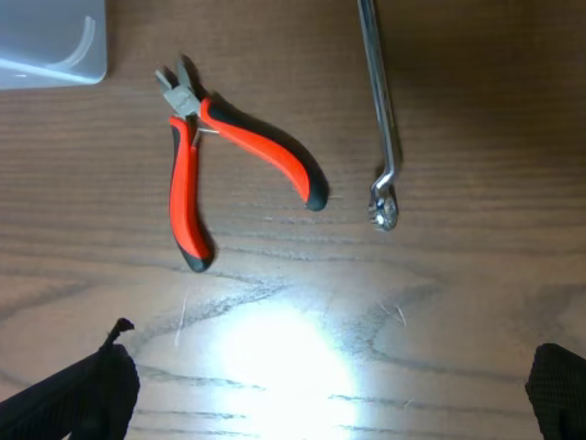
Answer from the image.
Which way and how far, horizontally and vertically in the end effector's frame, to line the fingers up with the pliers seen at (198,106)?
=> Left 6.7 centimetres, up 4.0 centimetres.
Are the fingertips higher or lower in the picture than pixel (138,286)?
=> Lower.
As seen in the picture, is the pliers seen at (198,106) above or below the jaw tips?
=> Above.
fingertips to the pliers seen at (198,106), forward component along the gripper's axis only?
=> About 14.4 centimetres.
